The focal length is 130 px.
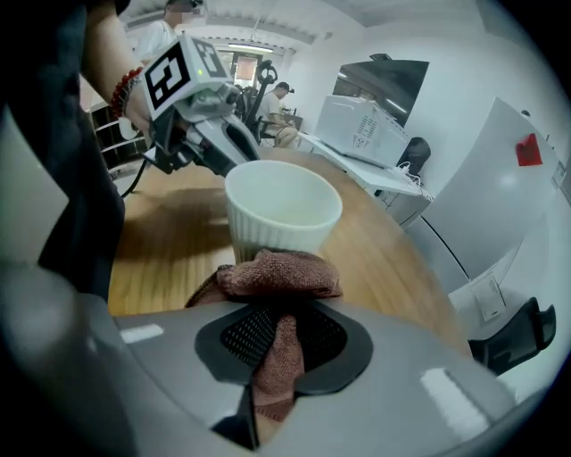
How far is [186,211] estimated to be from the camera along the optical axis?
17.1 cm

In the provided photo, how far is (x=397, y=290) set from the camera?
0.167m

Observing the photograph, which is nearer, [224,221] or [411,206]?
[224,221]

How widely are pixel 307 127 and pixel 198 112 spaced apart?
3514 mm

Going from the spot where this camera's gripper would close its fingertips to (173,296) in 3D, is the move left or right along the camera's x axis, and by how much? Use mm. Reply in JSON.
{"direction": "left", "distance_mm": 102}

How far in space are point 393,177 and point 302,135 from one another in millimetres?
587

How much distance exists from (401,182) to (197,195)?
36.34 inches

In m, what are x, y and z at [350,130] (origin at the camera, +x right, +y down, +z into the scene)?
(0.265, -0.401, 0.463)

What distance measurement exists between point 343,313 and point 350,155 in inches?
26.18

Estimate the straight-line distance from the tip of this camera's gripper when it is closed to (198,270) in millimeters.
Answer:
89

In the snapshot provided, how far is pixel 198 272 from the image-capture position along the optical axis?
12.2 cm

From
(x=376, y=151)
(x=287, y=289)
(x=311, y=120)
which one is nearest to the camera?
(x=287, y=289)

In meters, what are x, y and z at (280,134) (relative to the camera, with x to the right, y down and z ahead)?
(-0.094, -1.385, 1.789)

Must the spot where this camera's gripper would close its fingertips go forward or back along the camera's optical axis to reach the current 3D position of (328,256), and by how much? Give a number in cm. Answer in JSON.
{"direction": "forward", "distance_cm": 7.9}

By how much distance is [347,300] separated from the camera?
0.144 m

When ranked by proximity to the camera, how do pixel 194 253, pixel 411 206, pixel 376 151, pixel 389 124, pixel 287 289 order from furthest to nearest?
pixel 411 206 > pixel 376 151 > pixel 389 124 > pixel 194 253 > pixel 287 289

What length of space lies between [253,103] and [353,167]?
30.58 inches

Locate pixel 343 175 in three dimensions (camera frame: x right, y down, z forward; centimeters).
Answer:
(20.1, -18.0, 43.7)

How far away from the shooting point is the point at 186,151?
5.11 inches

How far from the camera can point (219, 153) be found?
121mm

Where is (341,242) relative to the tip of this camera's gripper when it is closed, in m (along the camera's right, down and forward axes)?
(0.096, -0.027, 0.103)

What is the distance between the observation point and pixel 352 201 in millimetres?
319

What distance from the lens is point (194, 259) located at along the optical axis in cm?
13.0

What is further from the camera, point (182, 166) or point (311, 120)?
point (311, 120)

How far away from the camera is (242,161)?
0.453ft

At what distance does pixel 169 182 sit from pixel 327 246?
312mm

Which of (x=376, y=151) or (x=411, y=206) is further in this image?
(x=411, y=206)
